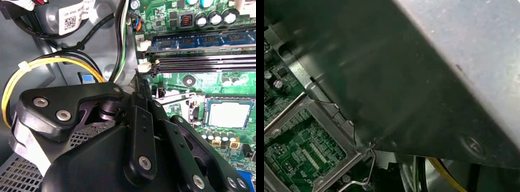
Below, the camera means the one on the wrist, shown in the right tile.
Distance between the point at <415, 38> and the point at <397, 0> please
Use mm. It's about 7 mm.
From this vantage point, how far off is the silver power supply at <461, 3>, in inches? 1.9 in from the camera.
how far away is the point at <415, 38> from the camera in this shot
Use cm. 4.8 cm, roughly.
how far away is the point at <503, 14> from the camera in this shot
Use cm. That's 5.0 cm.
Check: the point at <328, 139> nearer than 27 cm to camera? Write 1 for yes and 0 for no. 1
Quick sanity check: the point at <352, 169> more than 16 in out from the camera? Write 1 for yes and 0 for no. 0
